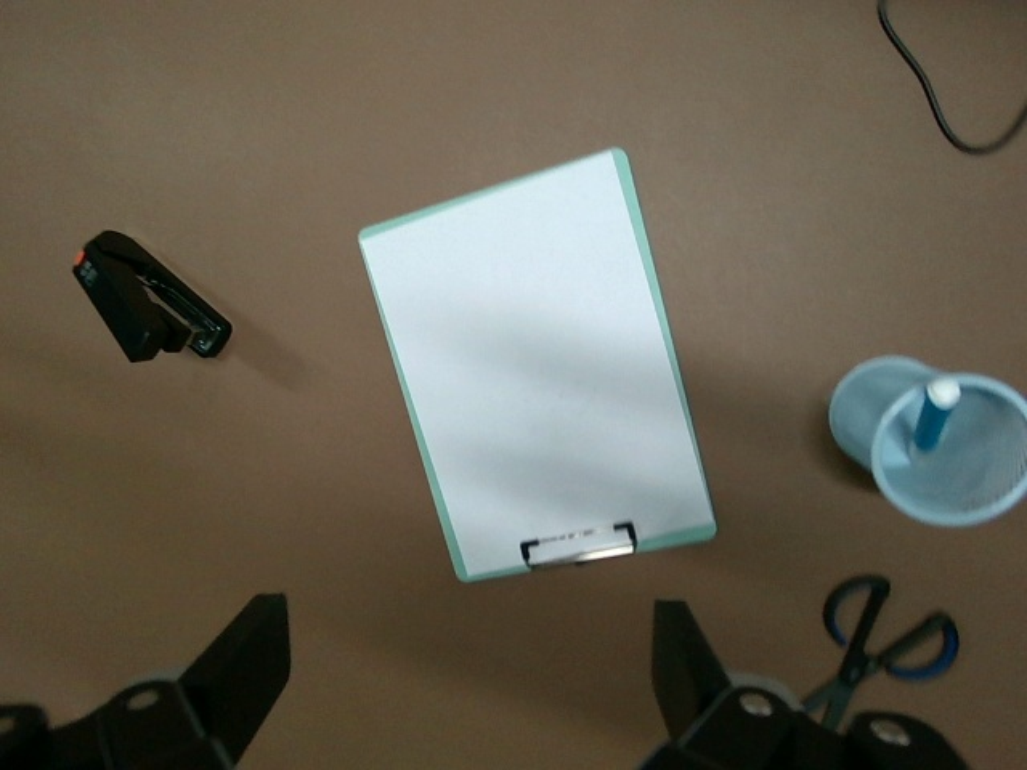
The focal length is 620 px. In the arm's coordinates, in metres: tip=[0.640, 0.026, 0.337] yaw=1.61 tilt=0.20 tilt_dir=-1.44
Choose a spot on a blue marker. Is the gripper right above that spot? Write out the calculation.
Blue marker: pixel (933, 413)
Spot straight below the gripper: (584, 406)
Gap right in the image ≈ 0.210 m
Gap up in the image ≈ 0.015 m
Image right, in the arm's axes = (cos(yaw), sin(yaw)) = (cos(1.61), sin(1.61)) = (-0.039, 0.999)
Image up, in the arm's axes = (-sin(yaw), cos(yaw)) = (-0.999, -0.039)
Move = gap right * image right + gap up * image up = 0.210 * (-0.039, 0.999) + 0.015 * (-0.999, -0.039) = (-0.023, 0.209) m
Goal = tip + move = (0.640, 0.026) + (-0.023, 0.209) = (0.617, 0.235) m
Distance to move = sqrt((-0.023)^2 + 0.209^2) = 0.210 m
Lined up (within 0.02 m)? 0.210 >= 0.02, so no
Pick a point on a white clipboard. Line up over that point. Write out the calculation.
White clipboard: pixel (539, 361)
Spot straight below the gripper: (584, 406)
Gap right in the image ≈ -0.035 m
Gap up in the image ≈ 0.035 m
Image right, in the arm's axes = (cos(yaw), sin(yaw)) = (cos(1.61), sin(1.61)) = (-0.039, 0.999)
Image up, in the arm's axes = (-sin(yaw), cos(yaw)) = (-0.999, -0.039)
Move = gap right * image right + gap up * image up = -0.035 * (-0.039, 0.999) + 0.035 * (-0.999, -0.039) = (-0.034, -0.036) m
Goal = tip + move = (0.640, 0.026) + (-0.034, -0.036) = (0.606, -0.010) m
Distance to move = sqrt((-0.034)^2 + (-0.036)^2) = 0.050 m
Lined up already (within 0.02 m)? 0.050 >= 0.02, so no
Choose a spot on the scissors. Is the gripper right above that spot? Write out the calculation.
Scissors: pixel (857, 642)
Spot straight below the gripper: (584, 406)
Gap right in the image ≈ 0.212 m
Gap up in the image ≈ -0.183 m
Image right, in the arm's axes = (cos(yaw), sin(yaw)) = (cos(1.61), sin(1.61)) = (-0.039, 0.999)
Image up, in the arm's axes = (-sin(yaw), cos(yaw)) = (-0.999, -0.039)
Move = gap right * image right + gap up * image up = 0.212 * (-0.039, 0.999) + (-0.183) * (-0.999, -0.039) = (0.175, 0.219) m
Goal = tip + move = (0.640, 0.026) + (0.175, 0.219) = (0.815, 0.245) m
Distance to move = sqrt(0.175^2 + 0.219^2) = 0.280 m
Lined up (within 0.02 m)? 0.280 >= 0.02, so no
